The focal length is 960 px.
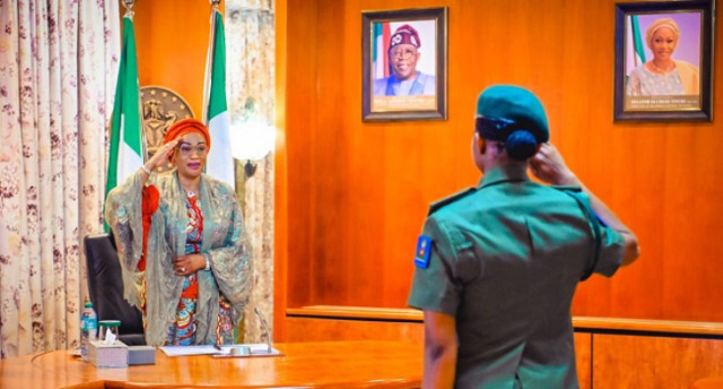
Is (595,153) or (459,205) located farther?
(595,153)

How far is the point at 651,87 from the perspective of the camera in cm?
527

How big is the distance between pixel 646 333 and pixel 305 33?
102 inches

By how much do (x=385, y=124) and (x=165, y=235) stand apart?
1842 millimetres

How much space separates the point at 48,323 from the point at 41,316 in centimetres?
7

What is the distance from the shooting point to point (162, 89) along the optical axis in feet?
19.5

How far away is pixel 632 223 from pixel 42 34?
3427 millimetres

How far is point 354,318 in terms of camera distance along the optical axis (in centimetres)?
551

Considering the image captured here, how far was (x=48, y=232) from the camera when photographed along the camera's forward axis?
5.34 metres

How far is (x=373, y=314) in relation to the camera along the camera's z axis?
5477 millimetres

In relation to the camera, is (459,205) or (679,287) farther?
(679,287)

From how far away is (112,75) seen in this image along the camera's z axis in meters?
5.79

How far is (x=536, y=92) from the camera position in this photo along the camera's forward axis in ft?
17.8

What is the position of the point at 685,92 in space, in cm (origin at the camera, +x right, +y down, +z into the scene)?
(176, -56, 523)

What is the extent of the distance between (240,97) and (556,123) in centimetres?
181

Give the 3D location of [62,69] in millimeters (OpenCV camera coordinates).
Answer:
(-1699, -710, 5461)

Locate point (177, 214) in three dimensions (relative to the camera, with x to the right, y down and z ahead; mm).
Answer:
(-810, 87, 4234)

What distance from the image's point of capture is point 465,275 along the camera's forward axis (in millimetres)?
1908

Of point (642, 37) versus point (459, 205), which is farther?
point (642, 37)

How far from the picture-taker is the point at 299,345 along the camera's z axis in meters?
3.85

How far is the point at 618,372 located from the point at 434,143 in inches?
64.1
